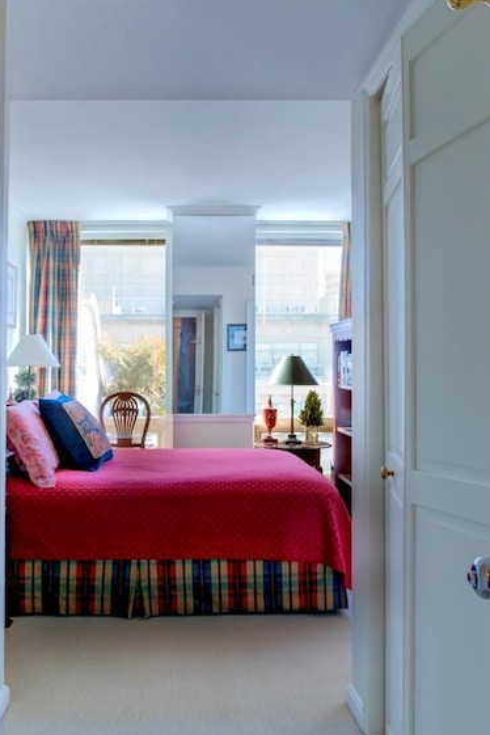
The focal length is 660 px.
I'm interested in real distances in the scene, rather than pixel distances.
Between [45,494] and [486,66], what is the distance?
272cm

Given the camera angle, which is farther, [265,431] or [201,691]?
[265,431]

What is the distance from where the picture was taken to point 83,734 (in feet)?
7.17

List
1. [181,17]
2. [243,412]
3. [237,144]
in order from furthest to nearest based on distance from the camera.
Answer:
[243,412]
[237,144]
[181,17]

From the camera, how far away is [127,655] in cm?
284

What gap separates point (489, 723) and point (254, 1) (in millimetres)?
1902

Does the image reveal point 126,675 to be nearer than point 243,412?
Yes

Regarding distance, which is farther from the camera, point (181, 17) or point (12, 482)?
point (12, 482)

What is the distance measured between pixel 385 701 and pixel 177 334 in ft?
14.0

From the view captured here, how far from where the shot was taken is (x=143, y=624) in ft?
10.6

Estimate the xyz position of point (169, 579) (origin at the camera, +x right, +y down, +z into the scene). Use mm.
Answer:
(-387, 1096, 3325)

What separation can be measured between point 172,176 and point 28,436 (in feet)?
8.36

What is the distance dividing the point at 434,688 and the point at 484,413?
2.34 feet

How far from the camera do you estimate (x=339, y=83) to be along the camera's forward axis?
7.82 feet

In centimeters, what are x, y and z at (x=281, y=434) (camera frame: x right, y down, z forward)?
(34, 64, 617)

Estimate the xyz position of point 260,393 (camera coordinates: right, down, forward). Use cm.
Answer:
(14, 26, 621)

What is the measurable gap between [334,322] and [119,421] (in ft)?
6.79

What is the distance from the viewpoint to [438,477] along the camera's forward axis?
1.54 meters

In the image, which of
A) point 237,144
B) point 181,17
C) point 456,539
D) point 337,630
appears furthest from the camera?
point 237,144

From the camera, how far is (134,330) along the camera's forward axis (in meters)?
6.14

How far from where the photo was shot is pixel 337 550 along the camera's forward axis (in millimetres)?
3282

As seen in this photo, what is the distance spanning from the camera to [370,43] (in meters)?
2.12

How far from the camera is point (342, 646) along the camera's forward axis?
2979mm
